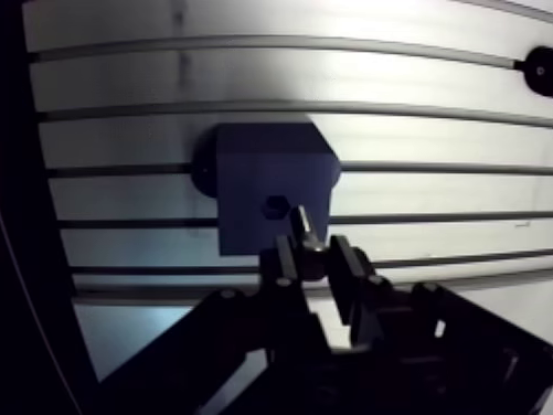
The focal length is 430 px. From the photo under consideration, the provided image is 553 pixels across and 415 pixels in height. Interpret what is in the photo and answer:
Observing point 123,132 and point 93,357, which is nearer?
point 123,132

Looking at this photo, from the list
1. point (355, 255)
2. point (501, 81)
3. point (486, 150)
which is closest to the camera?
point (355, 255)

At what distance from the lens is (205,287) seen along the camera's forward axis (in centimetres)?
39.0

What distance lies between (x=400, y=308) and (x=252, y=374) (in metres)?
0.357

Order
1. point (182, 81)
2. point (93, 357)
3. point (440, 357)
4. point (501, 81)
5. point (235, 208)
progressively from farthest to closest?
point (93, 357)
point (501, 81)
point (182, 81)
point (235, 208)
point (440, 357)

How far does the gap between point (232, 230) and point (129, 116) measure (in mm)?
122

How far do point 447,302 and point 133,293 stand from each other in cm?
32.6

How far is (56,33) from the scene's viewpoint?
26.9cm

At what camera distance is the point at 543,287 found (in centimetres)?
43.0

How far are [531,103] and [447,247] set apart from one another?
164 millimetres

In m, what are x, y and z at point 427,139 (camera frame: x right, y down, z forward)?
(0.130, -0.058, 0.343)

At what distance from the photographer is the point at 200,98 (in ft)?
1.013

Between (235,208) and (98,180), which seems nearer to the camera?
(235,208)

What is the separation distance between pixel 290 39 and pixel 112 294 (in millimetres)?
283

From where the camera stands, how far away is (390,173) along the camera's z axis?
354 mm

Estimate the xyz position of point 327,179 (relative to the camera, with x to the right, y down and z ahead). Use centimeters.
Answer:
(3.3, -1.8, 27.2)

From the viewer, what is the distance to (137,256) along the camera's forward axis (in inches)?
14.45

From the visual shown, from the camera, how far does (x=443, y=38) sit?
0.995ft

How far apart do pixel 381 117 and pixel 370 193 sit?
0.068 meters

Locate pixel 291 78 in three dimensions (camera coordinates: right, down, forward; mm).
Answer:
(13, -97, 310)

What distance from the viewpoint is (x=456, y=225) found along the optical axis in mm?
387

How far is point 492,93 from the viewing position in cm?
32.8
